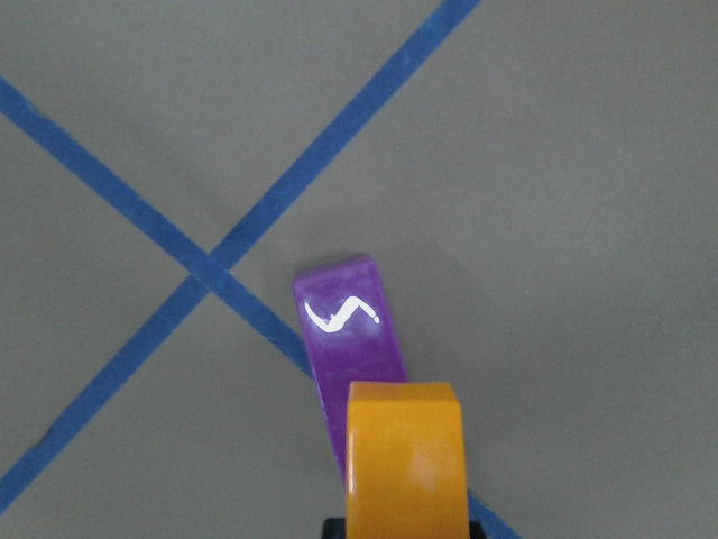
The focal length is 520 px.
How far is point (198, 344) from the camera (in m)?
0.203
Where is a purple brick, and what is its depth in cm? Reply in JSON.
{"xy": [347, 328], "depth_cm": 18.0}
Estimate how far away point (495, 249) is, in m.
0.204
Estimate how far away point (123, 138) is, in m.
0.190
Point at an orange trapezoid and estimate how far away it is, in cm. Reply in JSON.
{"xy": [405, 457], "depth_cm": 13.8}
